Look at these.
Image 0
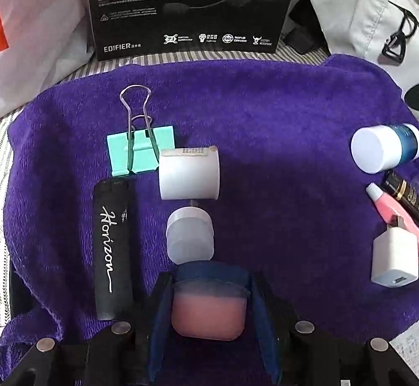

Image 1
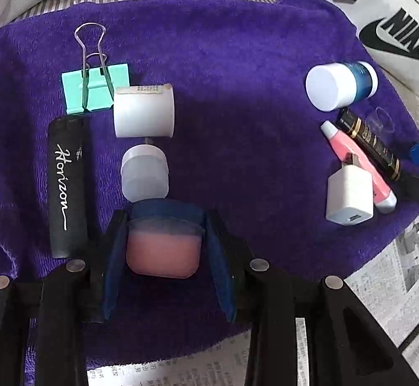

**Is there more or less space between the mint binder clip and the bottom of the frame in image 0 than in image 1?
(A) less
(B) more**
A

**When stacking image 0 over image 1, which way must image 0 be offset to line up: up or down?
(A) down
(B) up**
B

